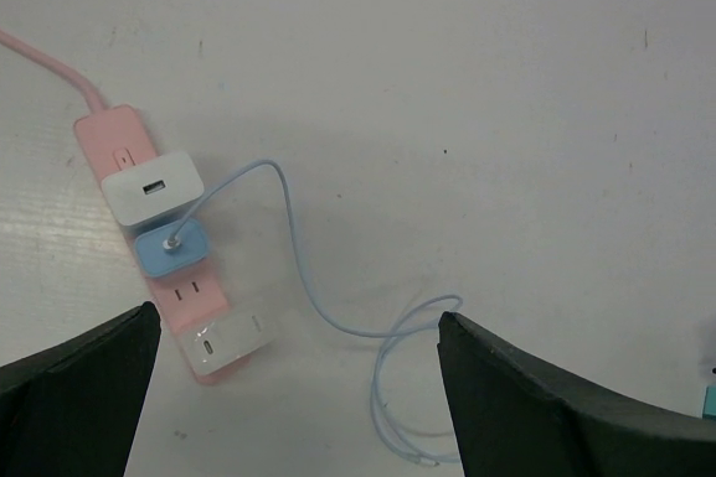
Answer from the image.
how wide the white adapter seen at <149, 191> is in metres? 0.033 m.
Measure the white adapter seen at <149, 191> for me, longest side. In metres, please. 0.053 m.
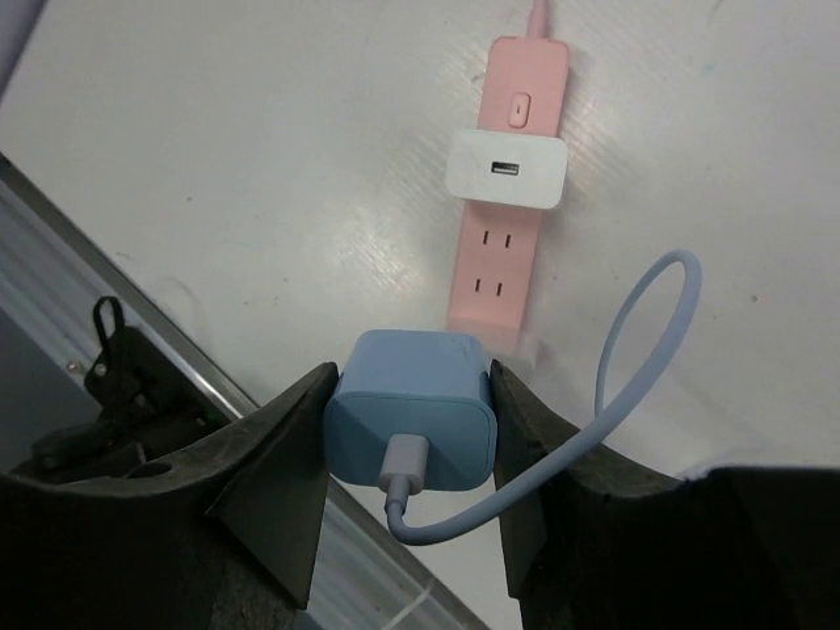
how wide the small white charger block seen at <494, 167> is in metres? 0.031 m.
Measure the small white charger block seen at <494, 167> for me, longest side. In metres, please. 0.053 m.
